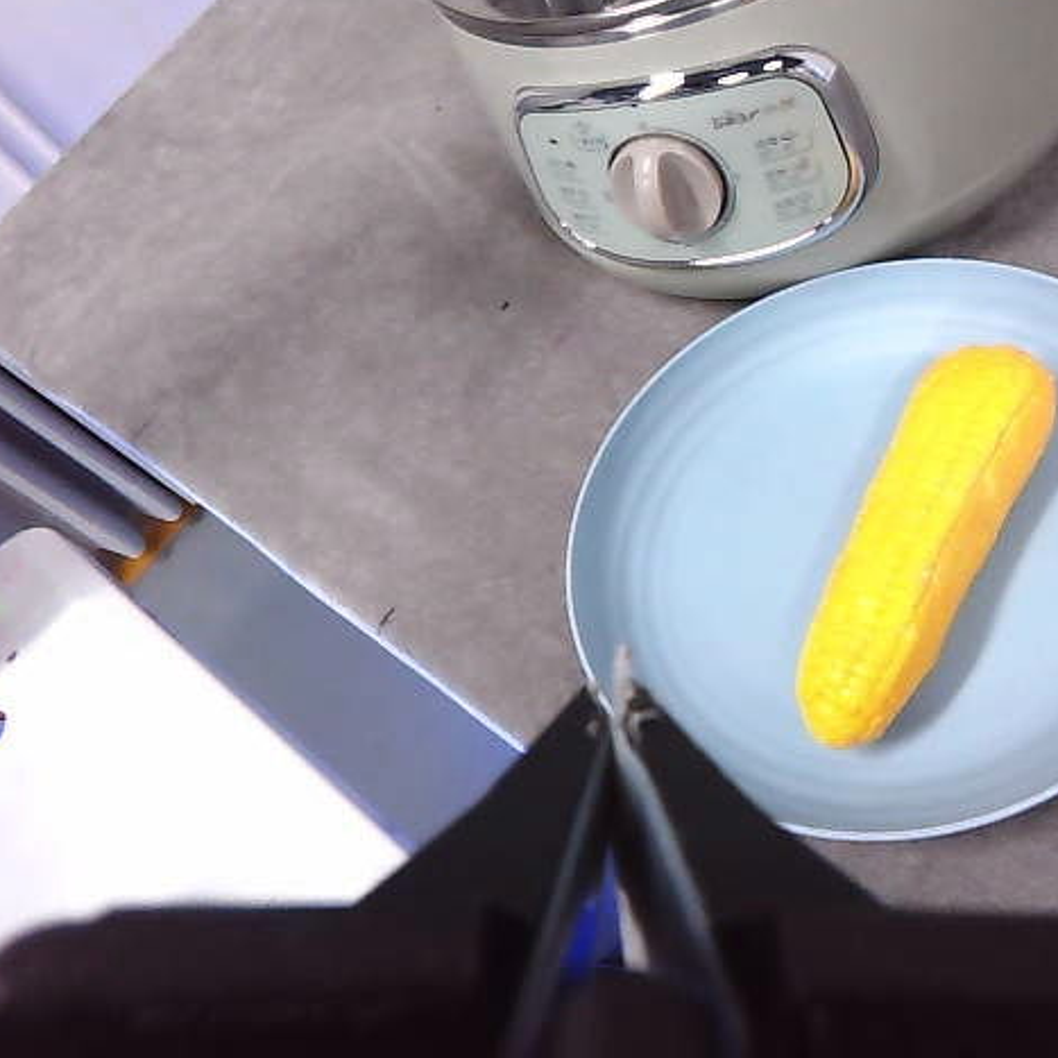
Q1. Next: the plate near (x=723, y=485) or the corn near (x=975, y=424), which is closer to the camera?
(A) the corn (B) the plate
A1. A

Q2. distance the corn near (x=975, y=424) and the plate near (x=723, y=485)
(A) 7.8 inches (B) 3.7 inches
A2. B

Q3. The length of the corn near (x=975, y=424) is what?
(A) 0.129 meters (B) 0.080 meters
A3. A

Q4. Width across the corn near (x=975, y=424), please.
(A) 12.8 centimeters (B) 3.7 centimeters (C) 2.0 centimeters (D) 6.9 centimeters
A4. B

